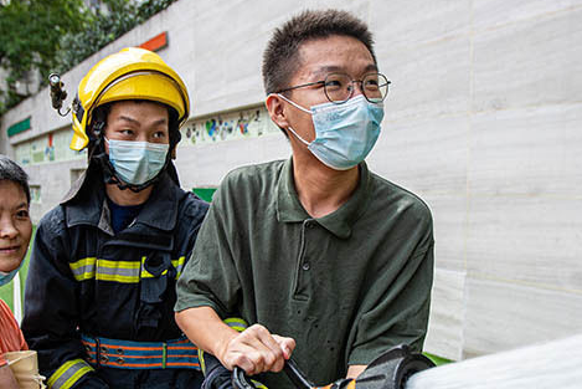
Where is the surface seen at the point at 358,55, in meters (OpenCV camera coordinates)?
(0.21, -0.43, 1.54)

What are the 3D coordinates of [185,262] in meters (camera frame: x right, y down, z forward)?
(-0.41, 0.27, 1.80)

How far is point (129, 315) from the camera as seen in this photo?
1.76m

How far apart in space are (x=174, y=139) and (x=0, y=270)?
858 mm

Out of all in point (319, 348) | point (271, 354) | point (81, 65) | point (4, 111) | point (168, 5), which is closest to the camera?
point (271, 354)

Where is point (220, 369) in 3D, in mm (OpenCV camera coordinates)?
(-222, 547, 1420)

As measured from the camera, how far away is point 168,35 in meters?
9.55

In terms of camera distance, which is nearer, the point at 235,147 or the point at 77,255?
the point at 77,255

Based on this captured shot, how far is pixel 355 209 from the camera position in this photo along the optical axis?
154cm

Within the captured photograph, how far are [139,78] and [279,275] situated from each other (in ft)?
3.05

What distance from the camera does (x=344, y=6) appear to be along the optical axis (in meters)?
6.09

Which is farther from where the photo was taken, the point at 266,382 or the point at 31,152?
the point at 31,152

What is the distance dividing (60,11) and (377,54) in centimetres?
1834

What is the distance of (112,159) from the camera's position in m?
1.83

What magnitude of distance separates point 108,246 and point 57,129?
15778 mm

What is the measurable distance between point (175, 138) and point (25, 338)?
1010 mm

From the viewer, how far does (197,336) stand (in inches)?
57.9

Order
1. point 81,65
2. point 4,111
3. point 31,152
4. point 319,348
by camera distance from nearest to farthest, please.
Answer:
point 319,348, point 81,65, point 31,152, point 4,111

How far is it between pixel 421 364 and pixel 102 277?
1.26 meters

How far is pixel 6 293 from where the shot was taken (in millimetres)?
7933

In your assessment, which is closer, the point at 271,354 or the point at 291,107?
the point at 271,354

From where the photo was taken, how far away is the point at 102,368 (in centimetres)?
180

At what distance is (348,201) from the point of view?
1.55m
